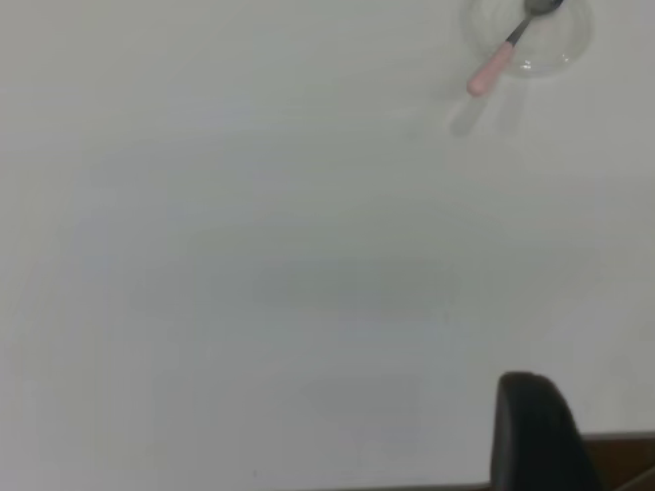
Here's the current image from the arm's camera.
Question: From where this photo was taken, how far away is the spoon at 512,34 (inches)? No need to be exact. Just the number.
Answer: 22

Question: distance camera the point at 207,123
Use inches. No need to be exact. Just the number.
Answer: 22

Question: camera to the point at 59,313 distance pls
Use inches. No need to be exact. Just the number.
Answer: 20

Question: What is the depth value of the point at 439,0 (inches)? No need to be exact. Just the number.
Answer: 23

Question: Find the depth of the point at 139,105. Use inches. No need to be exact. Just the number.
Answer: 22

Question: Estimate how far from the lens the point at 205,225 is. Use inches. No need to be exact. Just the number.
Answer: 20

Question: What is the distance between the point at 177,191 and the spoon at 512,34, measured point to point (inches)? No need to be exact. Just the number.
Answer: 10

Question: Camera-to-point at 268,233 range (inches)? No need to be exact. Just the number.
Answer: 20

